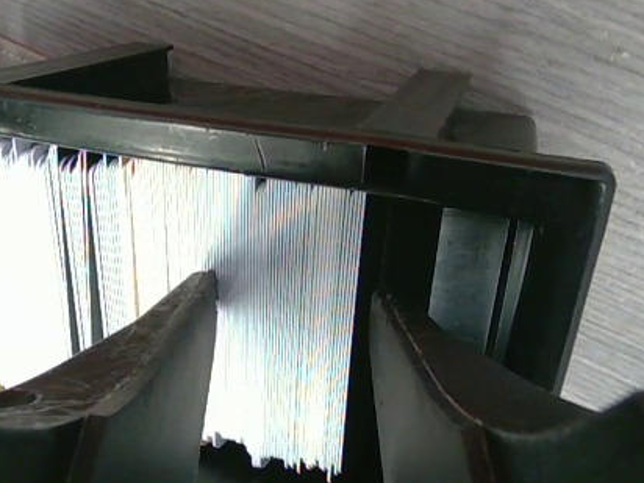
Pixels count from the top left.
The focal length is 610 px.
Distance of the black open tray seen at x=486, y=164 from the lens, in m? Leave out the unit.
0.100
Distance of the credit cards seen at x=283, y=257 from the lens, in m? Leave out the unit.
0.138
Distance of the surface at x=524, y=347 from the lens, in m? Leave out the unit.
0.118
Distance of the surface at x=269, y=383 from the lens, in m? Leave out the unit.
0.152
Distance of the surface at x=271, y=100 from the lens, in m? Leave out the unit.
0.171
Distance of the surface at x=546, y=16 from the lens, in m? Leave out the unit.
0.154
